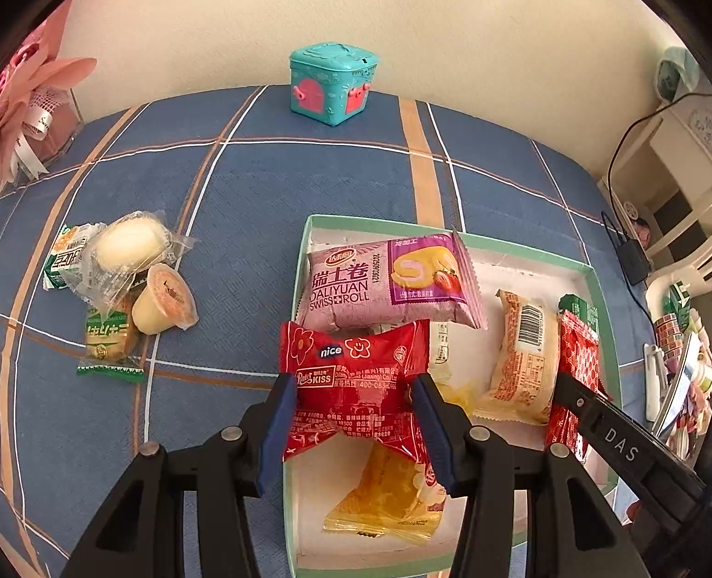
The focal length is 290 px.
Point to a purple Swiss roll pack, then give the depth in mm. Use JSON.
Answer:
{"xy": [391, 281], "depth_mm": 144}

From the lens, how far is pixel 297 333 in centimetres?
13.3

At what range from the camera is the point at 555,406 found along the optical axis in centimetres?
14.4

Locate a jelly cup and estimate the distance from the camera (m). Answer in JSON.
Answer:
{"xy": [164, 300], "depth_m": 0.143}

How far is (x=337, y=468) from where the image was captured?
0.145 metres

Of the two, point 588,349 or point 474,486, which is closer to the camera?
point 474,486

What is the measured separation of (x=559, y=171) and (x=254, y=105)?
0.467 metres

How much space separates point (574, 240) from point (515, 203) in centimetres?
10.0

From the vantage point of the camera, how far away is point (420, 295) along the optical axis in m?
0.137

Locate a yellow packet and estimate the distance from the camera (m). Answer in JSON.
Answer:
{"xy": [391, 494], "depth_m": 0.113}

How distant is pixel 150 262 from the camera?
15.1cm

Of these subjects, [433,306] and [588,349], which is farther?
[588,349]

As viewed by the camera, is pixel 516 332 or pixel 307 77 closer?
pixel 516 332

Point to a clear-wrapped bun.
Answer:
(127, 244)

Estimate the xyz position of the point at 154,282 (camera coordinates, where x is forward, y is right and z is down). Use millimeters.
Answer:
(141, -122, -6)

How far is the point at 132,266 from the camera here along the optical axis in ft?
0.460

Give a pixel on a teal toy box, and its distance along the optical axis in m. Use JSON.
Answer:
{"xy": [333, 83], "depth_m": 0.232}

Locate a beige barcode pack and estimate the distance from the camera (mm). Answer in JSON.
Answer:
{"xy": [525, 355], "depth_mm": 153}

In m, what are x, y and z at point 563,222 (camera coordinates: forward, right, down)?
(0.286, 0.266, -0.090)

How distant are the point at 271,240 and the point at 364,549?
227 mm

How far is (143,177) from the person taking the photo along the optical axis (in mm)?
216

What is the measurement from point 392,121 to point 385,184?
12.8 cm

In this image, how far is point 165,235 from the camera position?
0.160 m
